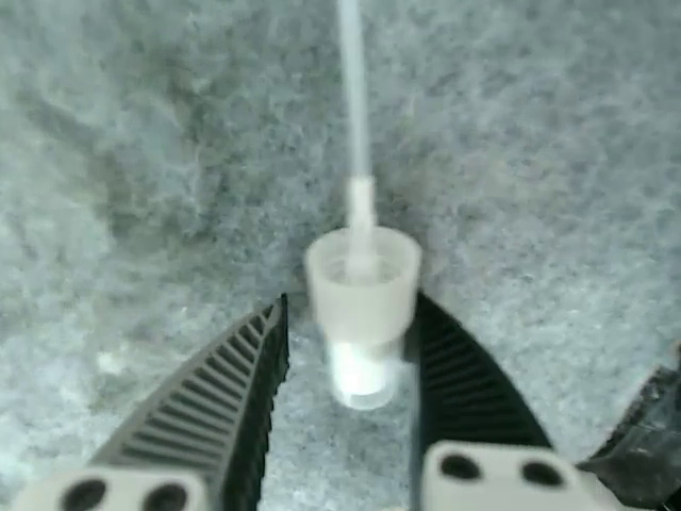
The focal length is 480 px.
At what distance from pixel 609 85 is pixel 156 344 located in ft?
0.44

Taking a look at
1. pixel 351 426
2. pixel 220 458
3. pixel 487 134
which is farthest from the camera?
pixel 351 426

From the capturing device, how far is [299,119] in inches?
4.24

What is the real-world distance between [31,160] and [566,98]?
121 millimetres

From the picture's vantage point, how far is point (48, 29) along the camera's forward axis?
0.09m

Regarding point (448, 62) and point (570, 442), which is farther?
point (570, 442)

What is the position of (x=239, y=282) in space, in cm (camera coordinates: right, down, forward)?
(-2.5, 0.8, 13.0)

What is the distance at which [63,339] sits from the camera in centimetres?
13.7

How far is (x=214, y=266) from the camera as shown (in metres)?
0.13

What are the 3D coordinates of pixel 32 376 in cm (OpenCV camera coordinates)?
(-8.9, 3.7, 14.4)

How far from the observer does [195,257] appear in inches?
4.90

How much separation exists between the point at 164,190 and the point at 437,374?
0.07 m

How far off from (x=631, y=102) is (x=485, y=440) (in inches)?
3.29

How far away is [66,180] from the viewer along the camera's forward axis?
0.11m

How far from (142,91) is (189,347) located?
0.238 feet

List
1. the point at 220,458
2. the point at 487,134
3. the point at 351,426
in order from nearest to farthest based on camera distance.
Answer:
the point at 220,458, the point at 487,134, the point at 351,426

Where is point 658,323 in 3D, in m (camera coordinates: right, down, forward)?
(0.099, 0.021, 0.147)

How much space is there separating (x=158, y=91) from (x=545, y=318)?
0.12m

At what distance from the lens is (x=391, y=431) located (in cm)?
16.4

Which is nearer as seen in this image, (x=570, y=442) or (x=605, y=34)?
(x=605, y=34)

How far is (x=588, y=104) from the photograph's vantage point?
11.0 centimetres

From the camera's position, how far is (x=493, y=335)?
0.15 metres

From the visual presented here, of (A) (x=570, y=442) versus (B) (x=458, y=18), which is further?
(A) (x=570, y=442)
